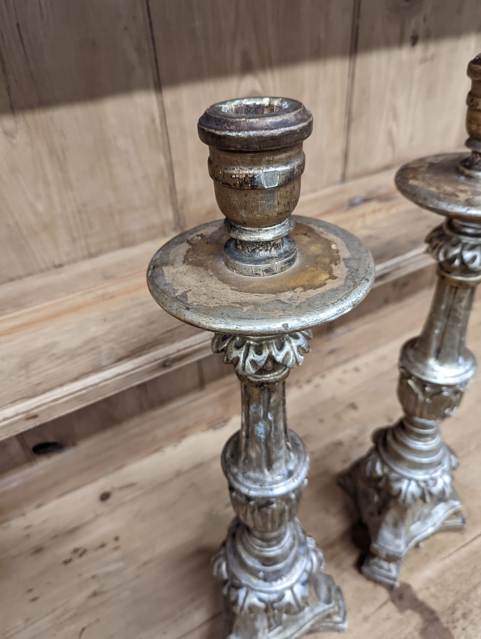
### Okay, pixel <51, 103> versus the scrolled foot located at <399, 507>: which one's closer to the camera? Reply in plain English.
Pixel <51, 103> is closest.

### The carved leaf ornament located at <262, 351> is how far from the camera? Report lengths in cm. Reply in plain English.
About 31.2 cm.

### How far does the camera sit from pixel <32, 106>? Report lengths in cm. Reply in plain English.
Pixel <32, 106> sits about 39.1 cm away.

